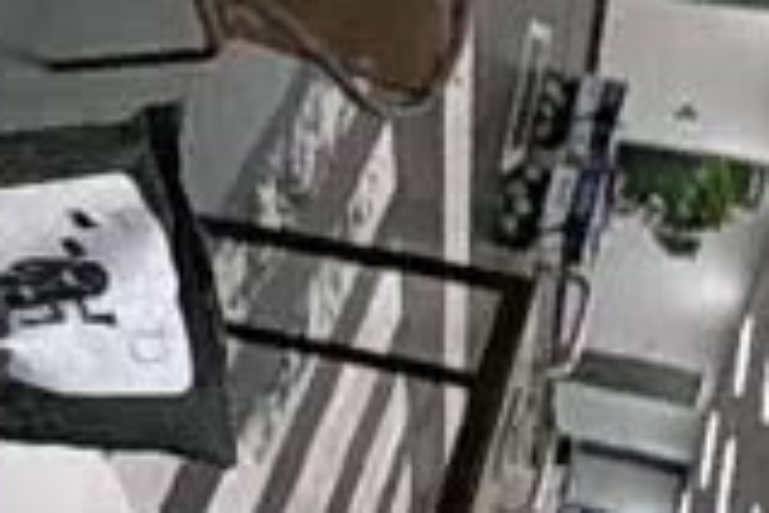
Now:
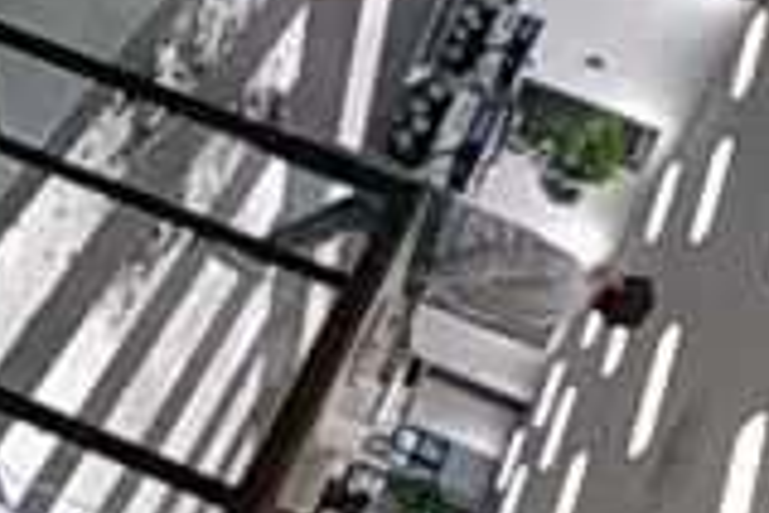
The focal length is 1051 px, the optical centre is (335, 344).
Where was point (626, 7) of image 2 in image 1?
[708, 50]
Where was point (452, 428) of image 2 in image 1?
[615, 501]
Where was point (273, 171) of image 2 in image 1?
[386, 285]
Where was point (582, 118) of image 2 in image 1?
[686, 168]
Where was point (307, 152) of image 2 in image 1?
[415, 263]
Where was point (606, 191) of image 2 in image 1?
[726, 234]
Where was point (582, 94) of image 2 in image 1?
[681, 144]
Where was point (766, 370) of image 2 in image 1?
out of view
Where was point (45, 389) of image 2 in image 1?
out of view
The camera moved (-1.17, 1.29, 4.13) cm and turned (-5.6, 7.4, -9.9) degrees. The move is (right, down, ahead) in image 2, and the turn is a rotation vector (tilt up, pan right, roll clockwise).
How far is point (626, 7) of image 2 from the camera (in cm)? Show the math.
Match in image 1: (708, 50)
Lens distortion: small
Without the rotation = (708, 50) rotated by (5.6, -7.4, 9.9) degrees = (623, 8)
Disparity in x = 623 − 626 = -3 px, too small to triangulate
Depth ≈ 914.4 cm
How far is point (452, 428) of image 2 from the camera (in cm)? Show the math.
Match in image 1: (615, 501)
Lens distortion: small
Without the rotation = (615, 501) rotated by (5.6, -7.4, 9.9) degrees = (451, 428)
Disparity in x = 451 − 452 = -1 px, too small to triangulate
Depth ≈ 986.4 cm
